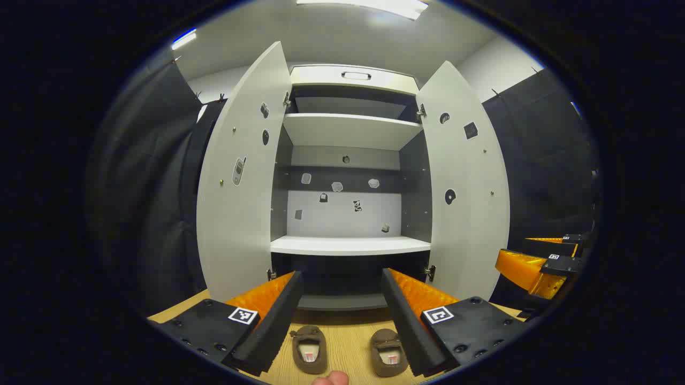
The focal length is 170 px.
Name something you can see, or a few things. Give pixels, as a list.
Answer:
- shoe cabinet (347, 245)

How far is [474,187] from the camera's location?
1.087 ft

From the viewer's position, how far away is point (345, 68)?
649 millimetres

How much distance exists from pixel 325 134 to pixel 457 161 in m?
0.649

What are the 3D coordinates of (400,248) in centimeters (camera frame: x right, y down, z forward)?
(20.9, 21.4, 56.3)

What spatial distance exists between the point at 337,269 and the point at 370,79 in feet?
3.886

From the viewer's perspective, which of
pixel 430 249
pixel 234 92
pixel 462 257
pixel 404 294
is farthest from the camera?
pixel 430 249

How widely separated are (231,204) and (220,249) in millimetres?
109

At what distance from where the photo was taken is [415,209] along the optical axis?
2.565ft

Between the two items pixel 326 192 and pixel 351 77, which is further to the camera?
pixel 326 192

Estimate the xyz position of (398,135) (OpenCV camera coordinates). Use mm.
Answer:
(281, -342, 779)

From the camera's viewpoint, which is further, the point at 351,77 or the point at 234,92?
the point at 351,77

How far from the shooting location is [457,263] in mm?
364

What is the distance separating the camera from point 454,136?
40.0cm

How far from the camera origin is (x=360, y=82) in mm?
638

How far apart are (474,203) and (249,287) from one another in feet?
2.032

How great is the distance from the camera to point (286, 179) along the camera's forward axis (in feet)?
2.894

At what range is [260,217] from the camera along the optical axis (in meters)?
0.474
